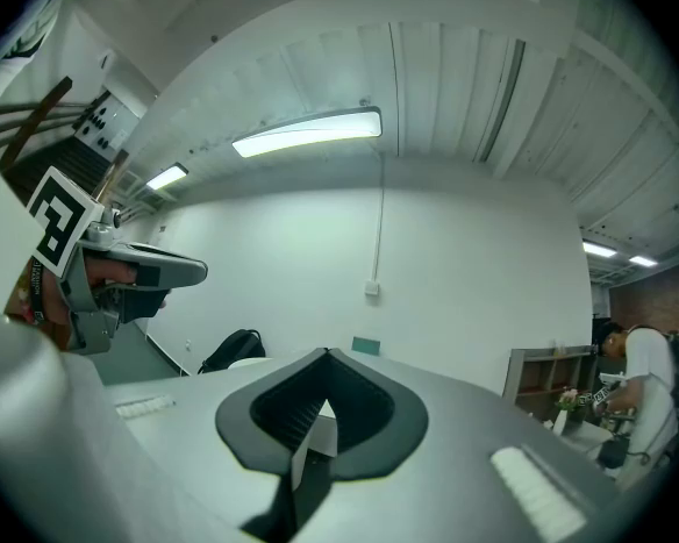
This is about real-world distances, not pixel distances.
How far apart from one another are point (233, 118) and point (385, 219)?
163.5cm

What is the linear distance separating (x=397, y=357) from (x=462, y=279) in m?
0.652

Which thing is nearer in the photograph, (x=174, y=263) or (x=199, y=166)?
(x=174, y=263)

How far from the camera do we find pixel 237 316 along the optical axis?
1354 millimetres

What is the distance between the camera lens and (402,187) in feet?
4.223

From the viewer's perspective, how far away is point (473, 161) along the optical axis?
118.5cm

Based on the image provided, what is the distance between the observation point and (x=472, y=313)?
0.963 meters

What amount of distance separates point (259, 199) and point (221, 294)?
1030 millimetres

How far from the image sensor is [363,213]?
1.311 m

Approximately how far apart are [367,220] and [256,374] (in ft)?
4.320

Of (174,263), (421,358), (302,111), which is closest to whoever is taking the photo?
(174,263)

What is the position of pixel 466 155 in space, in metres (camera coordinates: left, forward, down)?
(-1.124, 1.171, -0.999)

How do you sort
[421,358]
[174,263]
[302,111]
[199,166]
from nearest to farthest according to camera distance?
[174,263], [421,358], [302,111], [199,166]

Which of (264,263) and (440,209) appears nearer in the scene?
(440,209)

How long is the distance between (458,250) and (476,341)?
60.2 centimetres

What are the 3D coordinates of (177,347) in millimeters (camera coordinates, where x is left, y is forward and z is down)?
(1817, 1464, 880)

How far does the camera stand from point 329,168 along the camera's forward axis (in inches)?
59.79

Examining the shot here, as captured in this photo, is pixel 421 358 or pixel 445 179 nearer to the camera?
pixel 421 358

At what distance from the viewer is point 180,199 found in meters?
2.226

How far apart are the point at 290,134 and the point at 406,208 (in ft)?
3.241

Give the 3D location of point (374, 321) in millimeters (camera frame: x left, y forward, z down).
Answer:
(-228, 1103, 322)

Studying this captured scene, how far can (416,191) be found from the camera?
125.1 cm

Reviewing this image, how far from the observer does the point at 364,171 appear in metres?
1.412
